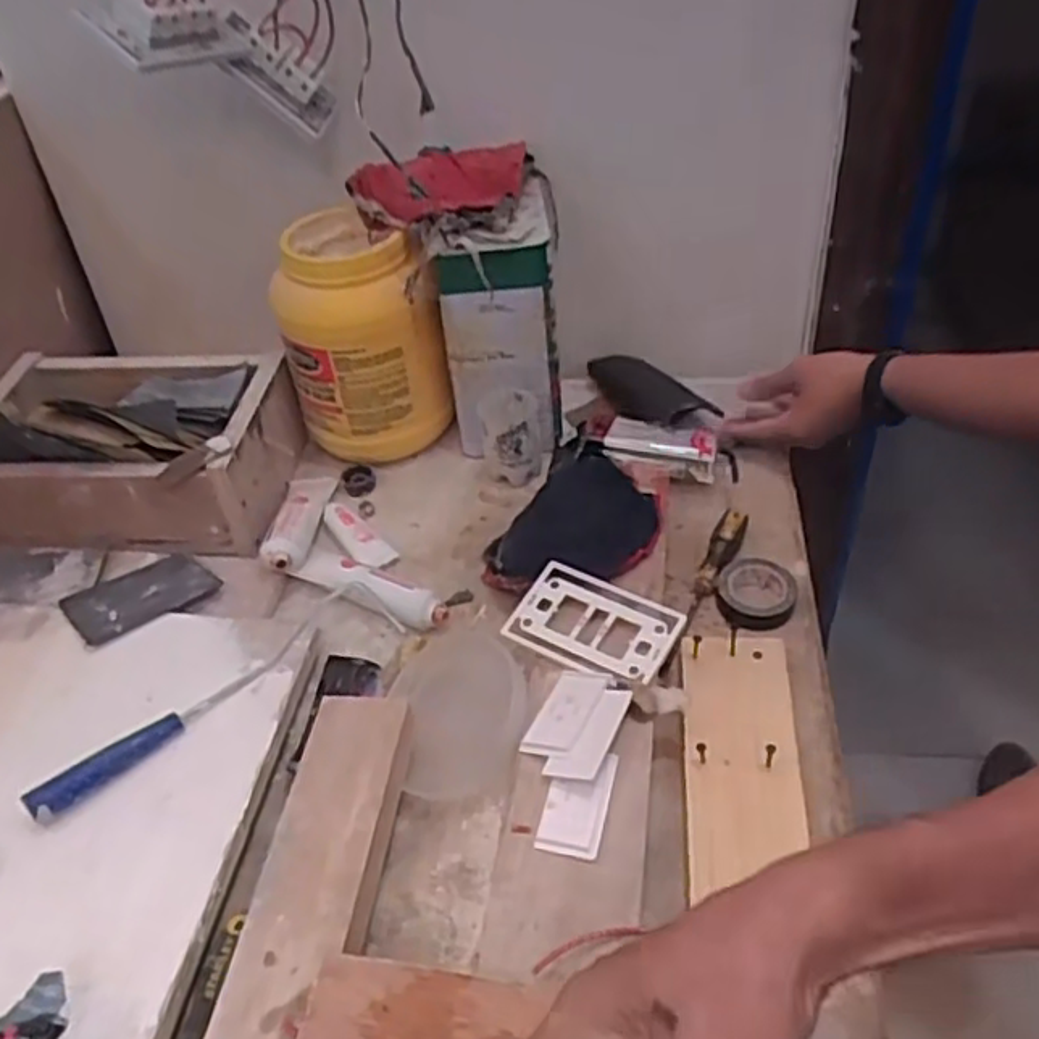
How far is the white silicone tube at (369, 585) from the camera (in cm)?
80.2
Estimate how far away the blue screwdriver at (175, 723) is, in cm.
67.3
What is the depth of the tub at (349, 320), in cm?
91.5
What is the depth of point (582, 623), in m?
0.691
